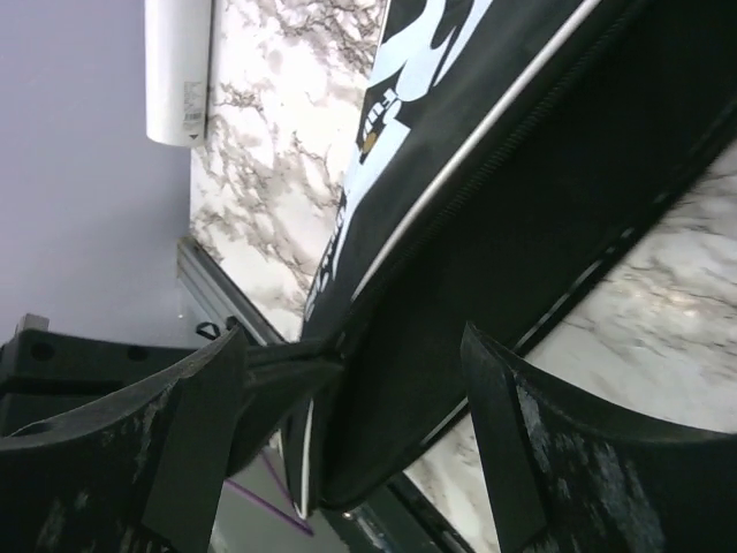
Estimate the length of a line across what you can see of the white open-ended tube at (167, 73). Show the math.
True span ≈ 6.4 cm
Endpoints: (146, 73), (207, 73)
Apparent span = 207 - 146 = 61 px
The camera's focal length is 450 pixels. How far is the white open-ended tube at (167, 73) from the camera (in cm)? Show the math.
Depth = focal length * true span / apparent span = 450 * 6.4 / 61 = 47.2 cm
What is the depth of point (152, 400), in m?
0.087
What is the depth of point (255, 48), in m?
0.443
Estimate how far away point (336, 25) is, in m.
0.348
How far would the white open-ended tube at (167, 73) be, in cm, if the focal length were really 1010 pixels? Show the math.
Depth = focal length * true span / apparent span = 1010 * 6.4 / 61 = 106.0 cm
